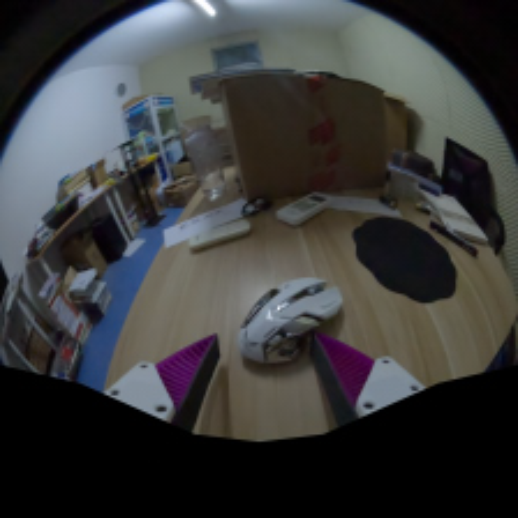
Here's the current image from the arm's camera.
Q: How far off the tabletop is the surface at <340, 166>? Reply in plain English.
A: It's 6.4 centimeters up.
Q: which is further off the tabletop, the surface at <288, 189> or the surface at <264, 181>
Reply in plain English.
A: The surface at <264, 181> is higher.
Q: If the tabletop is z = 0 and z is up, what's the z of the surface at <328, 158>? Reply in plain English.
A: It's 8.8 centimeters up.
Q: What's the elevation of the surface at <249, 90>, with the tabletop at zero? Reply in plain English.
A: It's 27.0 centimeters up.
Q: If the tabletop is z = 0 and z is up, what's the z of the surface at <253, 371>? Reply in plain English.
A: Its height is 0.0 centimeters.
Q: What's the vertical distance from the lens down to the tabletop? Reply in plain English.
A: It's 19.9 centimeters up.
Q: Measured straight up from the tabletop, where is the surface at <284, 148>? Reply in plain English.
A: Its height is 12.2 centimeters.
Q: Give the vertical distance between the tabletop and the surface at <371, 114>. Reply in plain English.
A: It's 21.3 centimeters up.
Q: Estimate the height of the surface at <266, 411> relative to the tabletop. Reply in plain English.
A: It's 0.0 centimeters up.
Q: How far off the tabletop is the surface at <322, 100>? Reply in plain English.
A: Its height is 23.7 centimeters.
